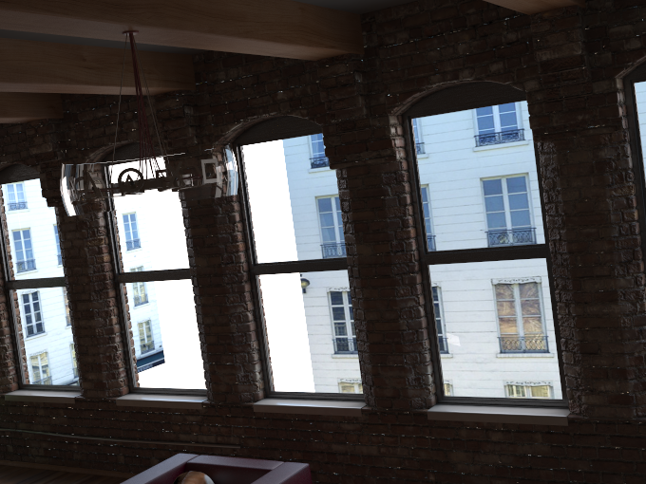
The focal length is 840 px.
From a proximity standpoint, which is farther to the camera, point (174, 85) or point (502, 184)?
point (174, 85)

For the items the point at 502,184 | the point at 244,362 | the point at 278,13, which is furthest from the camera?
the point at 244,362

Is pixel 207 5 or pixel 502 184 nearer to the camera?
pixel 207 5

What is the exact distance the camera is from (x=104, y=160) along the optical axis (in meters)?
3.55

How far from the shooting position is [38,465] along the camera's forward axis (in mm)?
7921

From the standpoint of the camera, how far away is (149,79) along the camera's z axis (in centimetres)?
593

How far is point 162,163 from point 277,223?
2.88 meters

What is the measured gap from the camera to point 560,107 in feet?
16.2

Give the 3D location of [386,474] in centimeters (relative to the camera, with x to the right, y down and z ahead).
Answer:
(44, 163, 597)

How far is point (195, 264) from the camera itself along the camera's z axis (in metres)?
6.64

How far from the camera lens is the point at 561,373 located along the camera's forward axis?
212 inches

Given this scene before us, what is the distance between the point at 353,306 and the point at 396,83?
5.26ft

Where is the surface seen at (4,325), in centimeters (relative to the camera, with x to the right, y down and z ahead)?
(-304, 79, 809)

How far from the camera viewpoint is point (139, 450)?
722cm

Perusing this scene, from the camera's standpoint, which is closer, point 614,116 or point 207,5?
point 207,5

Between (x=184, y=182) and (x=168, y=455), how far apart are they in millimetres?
4054

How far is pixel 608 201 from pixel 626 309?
650mm

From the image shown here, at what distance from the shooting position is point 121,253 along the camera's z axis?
7314mm

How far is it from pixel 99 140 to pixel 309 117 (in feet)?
6.75

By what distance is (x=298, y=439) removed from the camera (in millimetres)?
6336

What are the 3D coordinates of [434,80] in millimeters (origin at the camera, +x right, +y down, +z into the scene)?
(714, -1036, 5338)

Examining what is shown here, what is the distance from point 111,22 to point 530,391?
11.6 feet

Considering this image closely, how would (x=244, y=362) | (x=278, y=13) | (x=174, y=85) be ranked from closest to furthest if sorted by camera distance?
1. (x=278, y=13)
2. (x=174, y=85)
3. (x=244, y=362)
